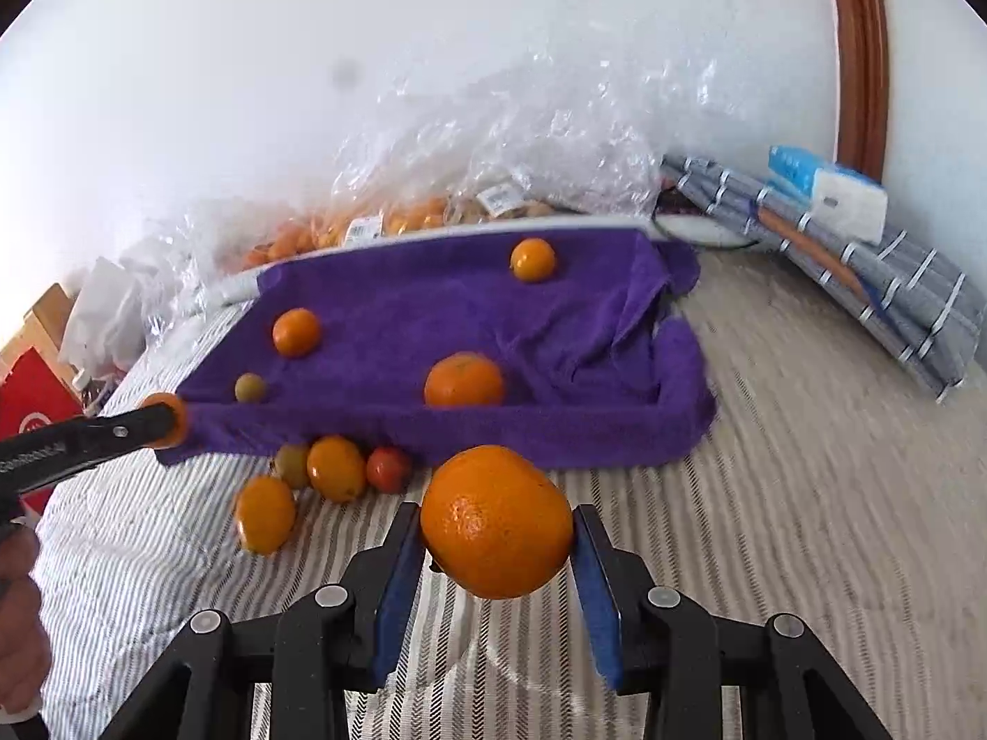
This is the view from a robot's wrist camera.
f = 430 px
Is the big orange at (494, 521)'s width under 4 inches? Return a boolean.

true

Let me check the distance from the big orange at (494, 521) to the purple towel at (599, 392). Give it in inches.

Approximately 5.5 inches.

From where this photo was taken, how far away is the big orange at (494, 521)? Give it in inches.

The depth is 3.9 inches.

